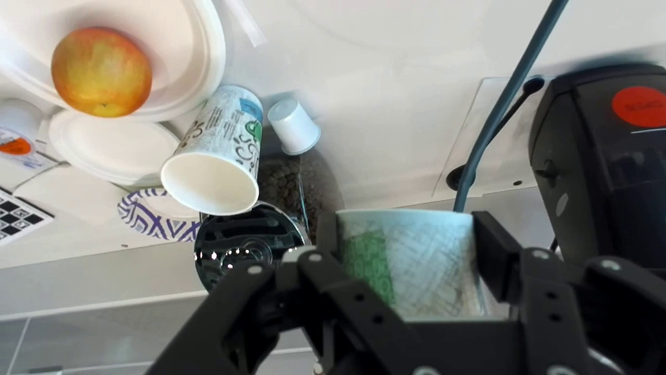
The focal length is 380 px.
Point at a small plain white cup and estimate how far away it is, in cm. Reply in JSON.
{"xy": [294, 126], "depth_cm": 40.9}
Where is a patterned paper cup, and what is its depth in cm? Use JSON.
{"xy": [426, 265], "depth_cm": 14.6}
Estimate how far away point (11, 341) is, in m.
0.68
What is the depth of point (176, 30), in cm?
35.0
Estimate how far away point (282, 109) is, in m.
0.41
